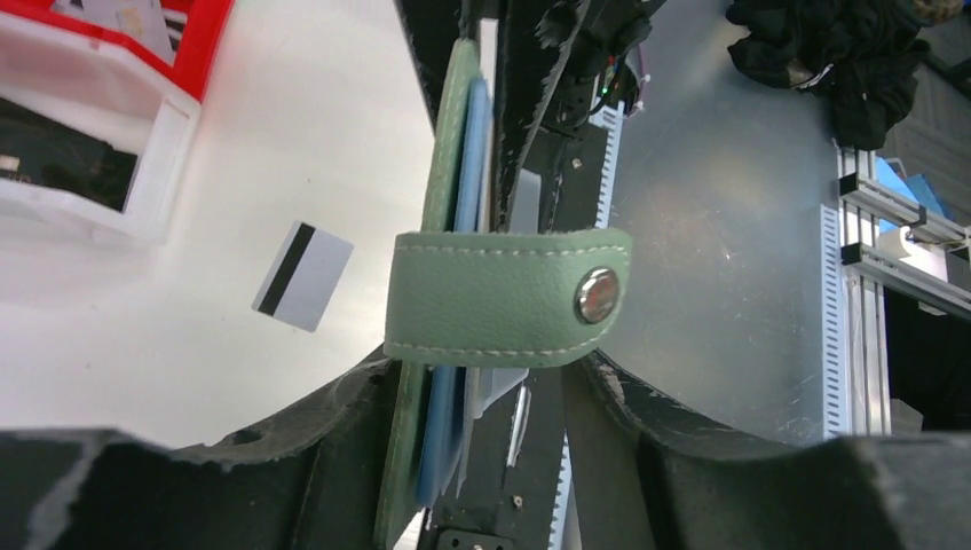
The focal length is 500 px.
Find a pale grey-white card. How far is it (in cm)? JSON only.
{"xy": [302, 275], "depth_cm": 41.9}
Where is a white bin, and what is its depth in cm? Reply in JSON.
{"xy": [80, 149], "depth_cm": 37.5}
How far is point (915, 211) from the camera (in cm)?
74.6
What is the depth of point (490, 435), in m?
0.443
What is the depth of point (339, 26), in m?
0.489
